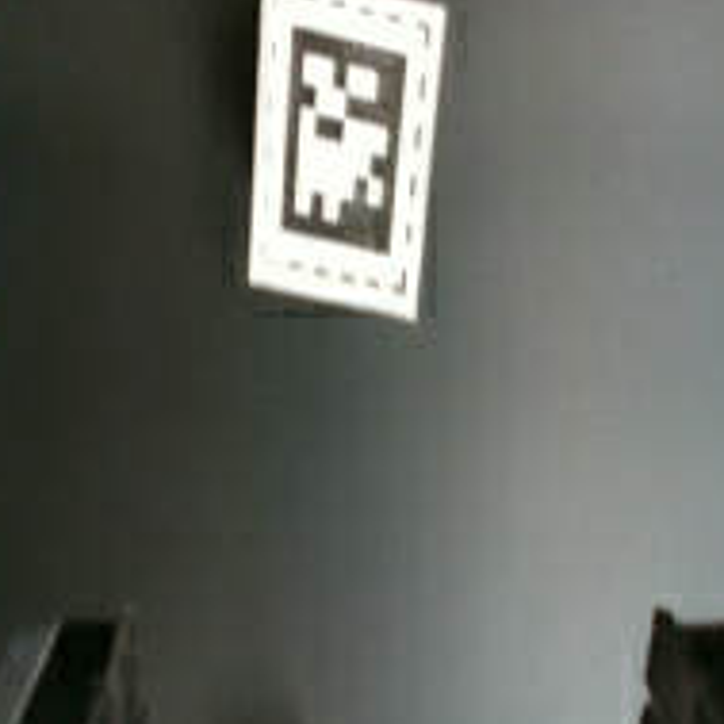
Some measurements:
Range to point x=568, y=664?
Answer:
0.162 m
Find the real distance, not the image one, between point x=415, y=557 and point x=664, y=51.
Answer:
0.087 m
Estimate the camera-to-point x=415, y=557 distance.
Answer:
0.154 m
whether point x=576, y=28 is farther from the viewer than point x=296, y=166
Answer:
yes
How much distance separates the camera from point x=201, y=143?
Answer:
0.134 m
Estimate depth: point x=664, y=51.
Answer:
0.135 m
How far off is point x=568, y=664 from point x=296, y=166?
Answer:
0.107 m
